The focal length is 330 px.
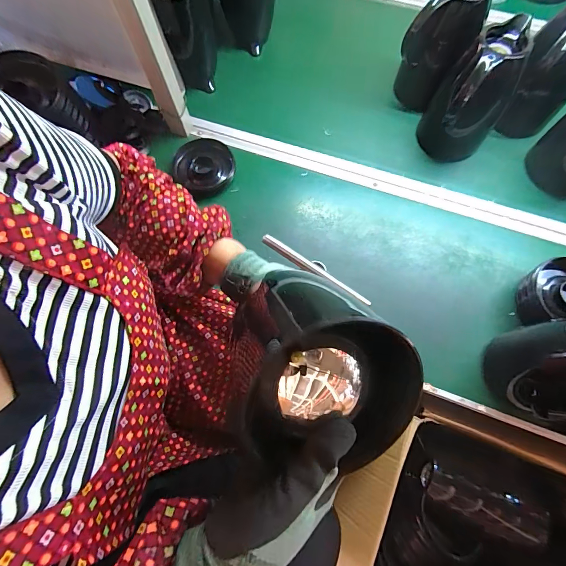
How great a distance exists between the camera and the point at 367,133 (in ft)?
2.229

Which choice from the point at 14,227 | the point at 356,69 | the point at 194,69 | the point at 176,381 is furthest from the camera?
the point at 356,69

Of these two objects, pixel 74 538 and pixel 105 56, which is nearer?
pixel 74 538

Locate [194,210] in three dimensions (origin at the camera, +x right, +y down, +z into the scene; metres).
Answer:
(-0.110, -0.090, 0.406)

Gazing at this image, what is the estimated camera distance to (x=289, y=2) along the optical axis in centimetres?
85.5

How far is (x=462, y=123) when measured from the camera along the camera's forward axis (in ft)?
2.061

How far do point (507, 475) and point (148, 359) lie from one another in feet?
2.008

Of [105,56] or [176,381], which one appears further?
[105,56]

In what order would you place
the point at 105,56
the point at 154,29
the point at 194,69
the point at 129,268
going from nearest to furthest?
1. the point at 129,268
2. the point at 154,29
3. the point at 105,56
4. the point at 194,69

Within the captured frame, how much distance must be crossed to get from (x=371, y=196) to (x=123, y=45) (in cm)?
51.7

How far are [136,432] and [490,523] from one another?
1.909ft

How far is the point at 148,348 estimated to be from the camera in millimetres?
309

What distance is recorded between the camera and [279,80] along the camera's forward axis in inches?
30.59

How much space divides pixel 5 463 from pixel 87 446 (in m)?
0.052

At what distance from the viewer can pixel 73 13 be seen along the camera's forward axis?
1.847 feet

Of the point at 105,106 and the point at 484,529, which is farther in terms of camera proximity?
the point at 105,106

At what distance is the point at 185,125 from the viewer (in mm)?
684

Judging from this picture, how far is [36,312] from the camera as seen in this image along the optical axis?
0.231 m

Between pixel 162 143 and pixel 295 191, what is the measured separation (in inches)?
11.68

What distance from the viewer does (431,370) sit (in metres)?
0.525

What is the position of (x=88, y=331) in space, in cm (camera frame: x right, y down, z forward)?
(-15.5, 3.8, 26.0)

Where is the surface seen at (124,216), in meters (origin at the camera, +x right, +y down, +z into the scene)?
(-0.192, -0.080, 0.395)

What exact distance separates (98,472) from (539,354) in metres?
0.527
